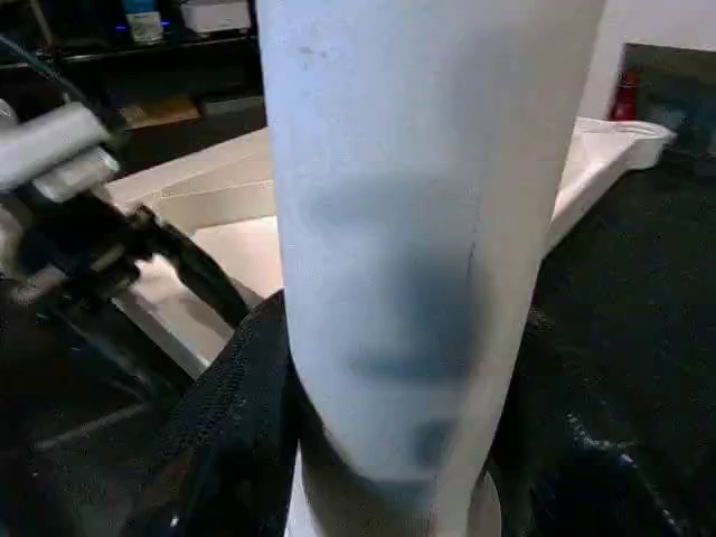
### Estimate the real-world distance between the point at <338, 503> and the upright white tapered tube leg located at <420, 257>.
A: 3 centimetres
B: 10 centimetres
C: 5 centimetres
C

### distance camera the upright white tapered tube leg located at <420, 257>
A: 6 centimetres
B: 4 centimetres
A

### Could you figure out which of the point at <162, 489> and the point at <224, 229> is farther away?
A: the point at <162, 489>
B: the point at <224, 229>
B

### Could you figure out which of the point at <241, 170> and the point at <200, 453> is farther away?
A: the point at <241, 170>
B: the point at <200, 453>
A

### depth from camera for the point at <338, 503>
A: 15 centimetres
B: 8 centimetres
B

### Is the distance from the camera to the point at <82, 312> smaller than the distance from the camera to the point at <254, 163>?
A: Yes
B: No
A

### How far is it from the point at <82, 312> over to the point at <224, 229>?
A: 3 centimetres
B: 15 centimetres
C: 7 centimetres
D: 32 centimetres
B

